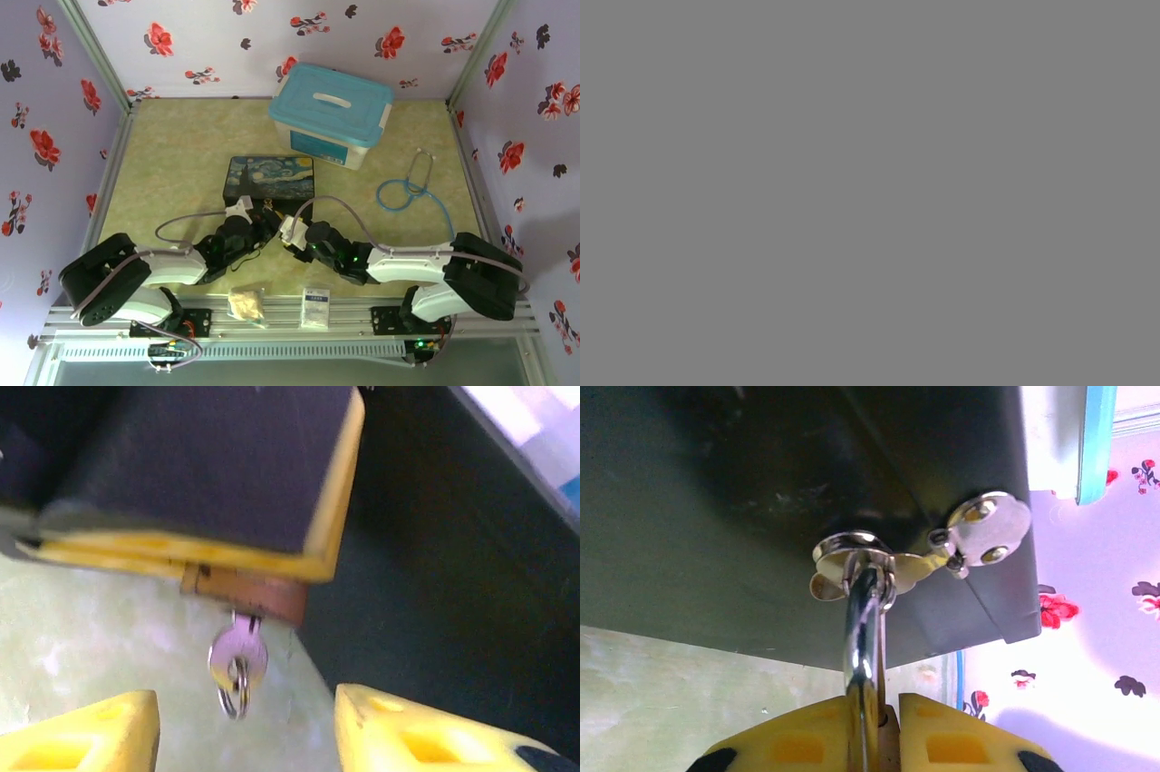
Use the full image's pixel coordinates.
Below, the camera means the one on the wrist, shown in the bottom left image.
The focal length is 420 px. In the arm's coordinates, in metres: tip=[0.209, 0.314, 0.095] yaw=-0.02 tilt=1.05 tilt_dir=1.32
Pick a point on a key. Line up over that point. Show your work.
Key: at (239, 655)
Where the gripper would land: (246, 707)
Error right in the image ≈ -0.003 m
Error up in the image ≈ 0.010 m
Image right, in the arm's axes = (cos(yaw), sin(yaw)) = (cos(-0.02), sin(-0.02)) = (1.000, -0.020)
Image up, in the arm's axes = (-sin(yaw), cos(yaw)) = (0.020, 1.000)
Move = error right × image right + error up × image up = -0.003 × (1.000, -0.020) + 0.010 × (0.020, 1.000) = (-0.003, 0.010) m
New position = tip + move = (0.209, 0.314) + (-0.003, 0.010) = (0.206, 0.324) m
Length of the move = √((-0.003)² + 0.010²) = 0.010 m
Lined up before the move (within 0.02 m)? 0.010 < 0.02, so yes
